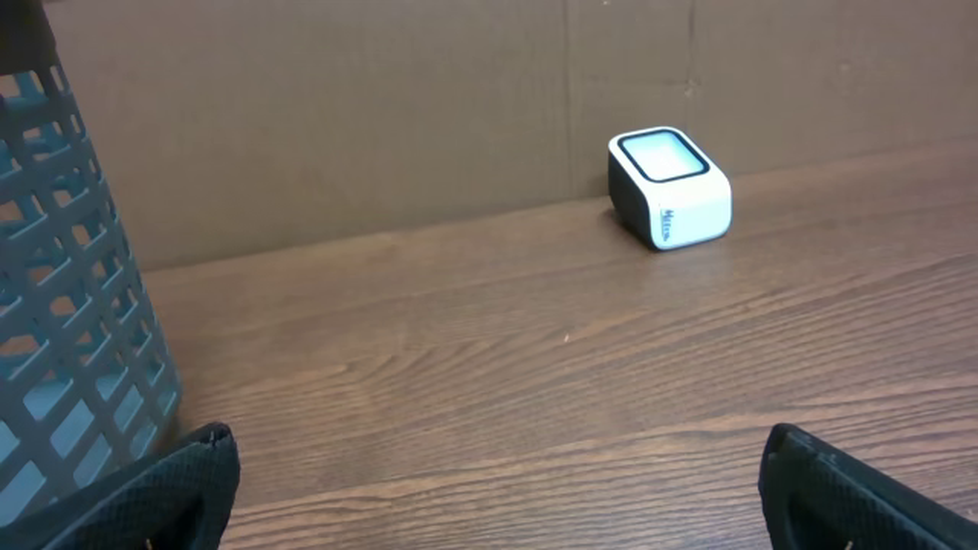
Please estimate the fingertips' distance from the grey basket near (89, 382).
24.4 cm.
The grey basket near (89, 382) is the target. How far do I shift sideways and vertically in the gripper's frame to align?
Left: 19.6 cm; down: 8.0 cm.
